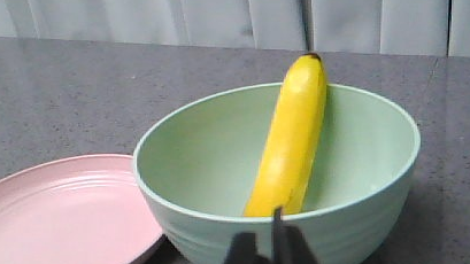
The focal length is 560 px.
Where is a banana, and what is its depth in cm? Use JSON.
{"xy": [286, 163], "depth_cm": 42.4}
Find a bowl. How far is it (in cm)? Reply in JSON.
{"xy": [197, 160], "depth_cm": 46.5}
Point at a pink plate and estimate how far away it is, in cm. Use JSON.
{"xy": [46, 238], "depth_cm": 47.5}
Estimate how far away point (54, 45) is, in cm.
100.0
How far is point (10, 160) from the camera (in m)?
0.623
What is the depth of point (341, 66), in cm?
78.3
